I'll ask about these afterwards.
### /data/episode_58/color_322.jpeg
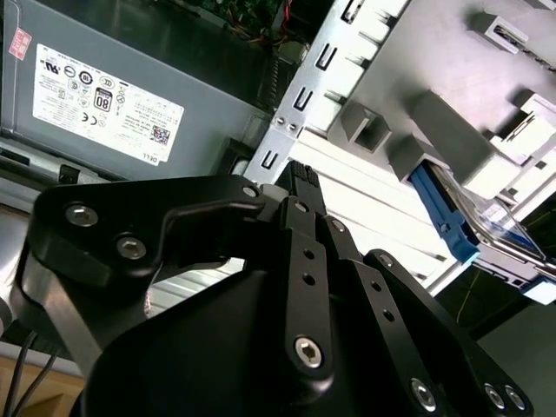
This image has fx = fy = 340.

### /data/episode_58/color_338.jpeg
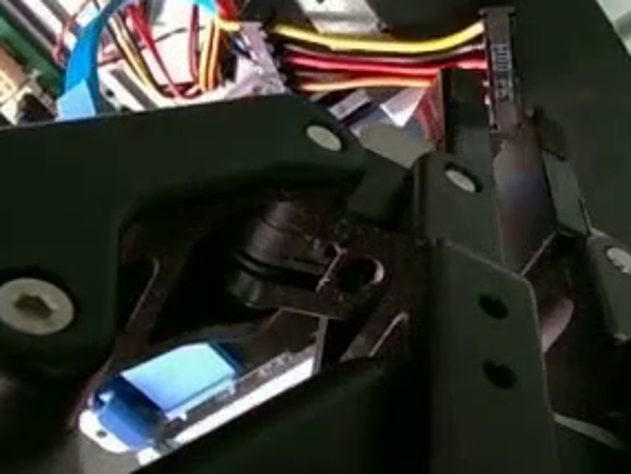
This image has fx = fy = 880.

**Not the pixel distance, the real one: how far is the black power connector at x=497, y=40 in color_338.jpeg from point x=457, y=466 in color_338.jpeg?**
10.3 centimeters

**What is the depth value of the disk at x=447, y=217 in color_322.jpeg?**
27.2 centimeters

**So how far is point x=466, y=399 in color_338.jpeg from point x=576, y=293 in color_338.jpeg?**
4.7 centimeters

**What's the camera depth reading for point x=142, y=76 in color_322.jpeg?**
17.9 centimeters

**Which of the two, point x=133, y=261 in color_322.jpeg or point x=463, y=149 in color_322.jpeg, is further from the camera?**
Point x=463, y=149 in color_322.jpeg

